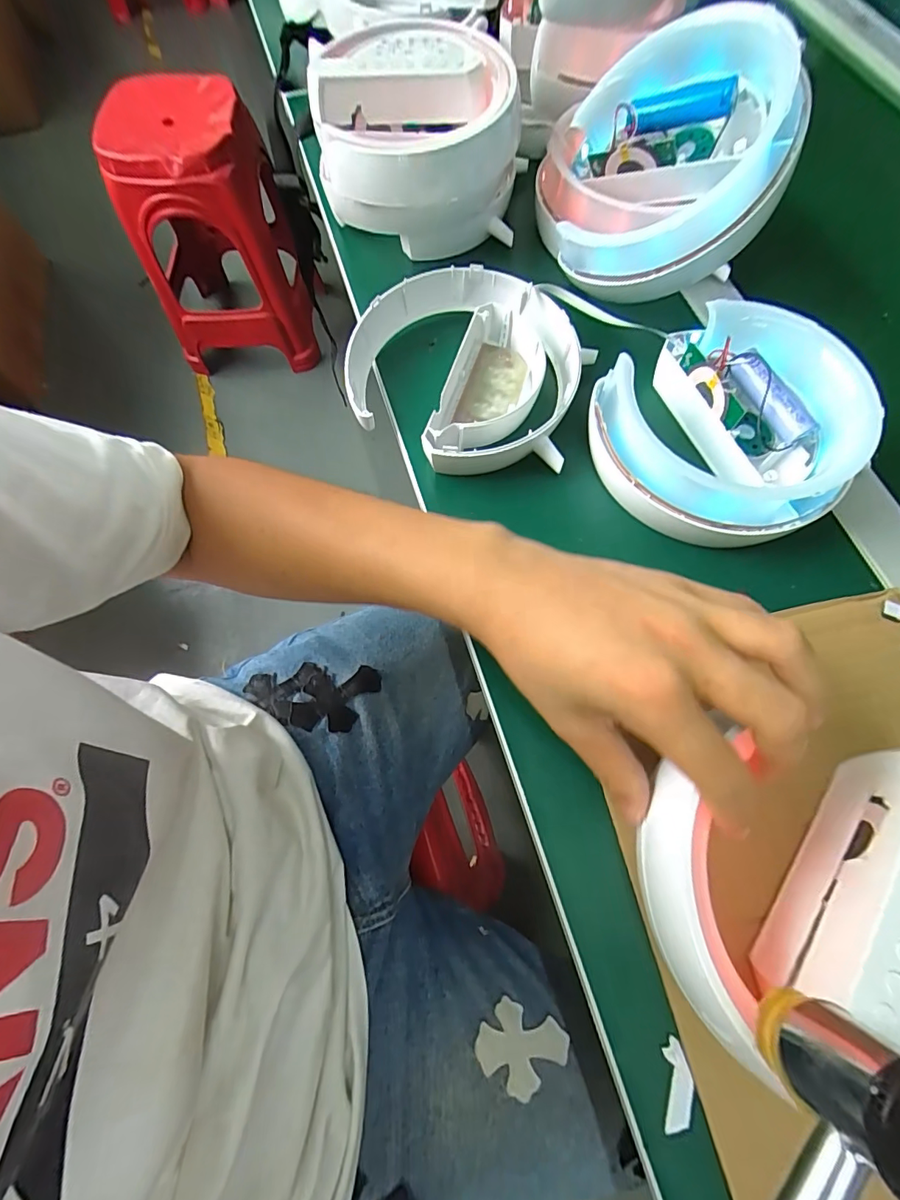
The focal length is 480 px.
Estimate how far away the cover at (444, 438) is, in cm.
32.8
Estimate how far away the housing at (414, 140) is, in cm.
35.7
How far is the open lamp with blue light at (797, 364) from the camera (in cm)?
28.6
